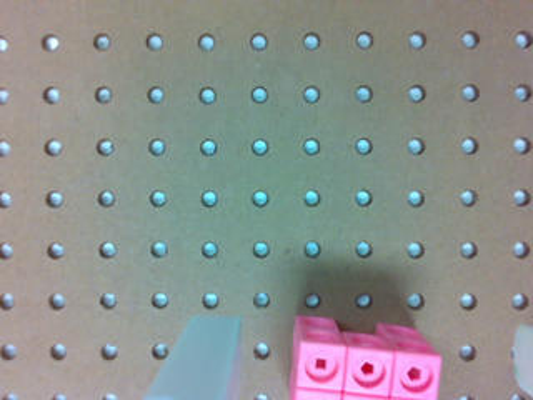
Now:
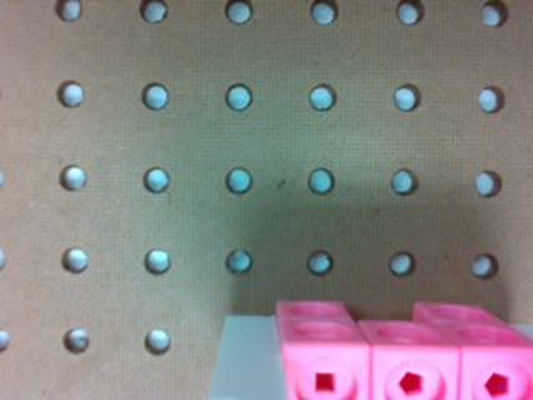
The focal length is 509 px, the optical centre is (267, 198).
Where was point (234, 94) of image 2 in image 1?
[257, 195]
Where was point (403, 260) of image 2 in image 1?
[365, 298]
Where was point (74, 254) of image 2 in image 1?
[158, 296]
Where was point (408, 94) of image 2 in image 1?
[365, 195]
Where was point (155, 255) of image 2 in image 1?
[209, 296]
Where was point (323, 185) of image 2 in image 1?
[314, 251]
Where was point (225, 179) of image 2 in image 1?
[252, 248]
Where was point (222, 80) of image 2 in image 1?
[250, 188]
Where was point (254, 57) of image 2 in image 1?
[269, 174]
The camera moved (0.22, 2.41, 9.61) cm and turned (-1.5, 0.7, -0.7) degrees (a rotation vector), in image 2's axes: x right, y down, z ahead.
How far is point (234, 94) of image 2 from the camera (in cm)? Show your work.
Same point in image 1: (257, 195)
Lens distortion: small
With the camera's turn undone = (257, 195) rotated by (1.5, -0.7, 0.7) degrees = (251, 182)
Disparity in y = 182 - 94 = 88 px
Pixels from centre = 182 - 198 = -16 px
Depth = (focal length * move down - pixels from centre * move ahead) / disparity = (509 * 2.41 - (-16) * 9.61) / 88 = (1226.69 - (-153.76)) / 88 = 1380.45 / 88 = 15.7 cm
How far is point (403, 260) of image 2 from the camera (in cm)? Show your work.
Same point in image 1: (365, 298)
Lens distortion: small
With the camera's turn undone = (365, 298) rotated by (1.5, -0.7, 0.7) degrees = (357, 285)
Disparity in x = 357 - 403 = -46 px
Pixels from centre = 357 - 267 = 90 px
Depth = (focal length * move right - pixels from centre * move ahead) / disparity = (509 * 0.22 - 90 * 9.61) / (-46) = (111.98 - 864.9) / (-46) = -752.92 / (-46) = 16.4 cm
